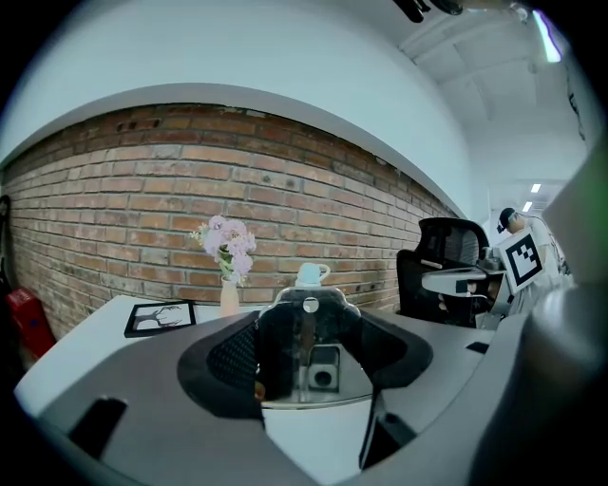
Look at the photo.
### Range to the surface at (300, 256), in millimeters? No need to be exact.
522 millimeters

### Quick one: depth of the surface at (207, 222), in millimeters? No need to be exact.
393 millimeters

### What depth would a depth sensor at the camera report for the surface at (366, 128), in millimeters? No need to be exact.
404 millimeters

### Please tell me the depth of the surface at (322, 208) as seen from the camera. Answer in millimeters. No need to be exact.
531 millimeters

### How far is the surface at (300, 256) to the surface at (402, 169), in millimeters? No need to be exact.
675 millimeters

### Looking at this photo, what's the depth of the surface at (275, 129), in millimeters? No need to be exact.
425 millimeters

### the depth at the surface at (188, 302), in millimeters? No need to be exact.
376 millimeters

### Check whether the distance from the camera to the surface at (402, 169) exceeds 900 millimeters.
no

